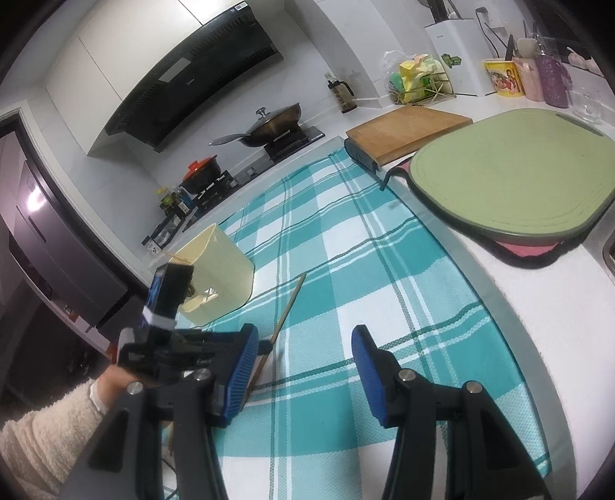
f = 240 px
(1) depth of pixel (341, 260)
Solution: 33.7 cm from the camera.
(2) What's the range from the camera to pixel (263, 156)?
Solution: 111.9 cm.
(3) Please verify whether the lens is less than 30 cm from pixel (350, 466).
Solution: yes
(4) how far apart pixel (334, 327) and pixel (263, 156)
Solution: Roughly 109.5 cm.
(5) Which sits closer to the camera, pixel (169, 181) or pixel (455, 242), in this frame?
Solution: Pixel (455, 242) is in front.
(6) Can you measure pixel (169, 181) to pixel (302, 328)?
Solution: About 137.6 cm.
(7) Tell me the distance between the camera and pixel (302, 328).
Solution: Depth: 29.0 cm.
